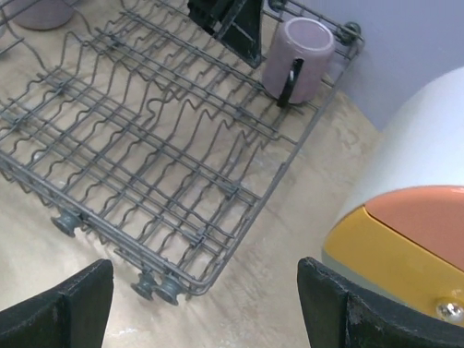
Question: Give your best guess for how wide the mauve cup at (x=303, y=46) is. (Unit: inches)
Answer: 3.3 inches

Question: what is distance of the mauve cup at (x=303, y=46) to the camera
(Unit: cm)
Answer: 47.9 centimetres

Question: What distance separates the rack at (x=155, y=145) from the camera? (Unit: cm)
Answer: 49.7 centimetres

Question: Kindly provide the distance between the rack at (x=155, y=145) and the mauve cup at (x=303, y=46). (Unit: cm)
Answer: 23.8 centimetres

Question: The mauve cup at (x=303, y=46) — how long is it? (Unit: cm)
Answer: 12.6 centimetres

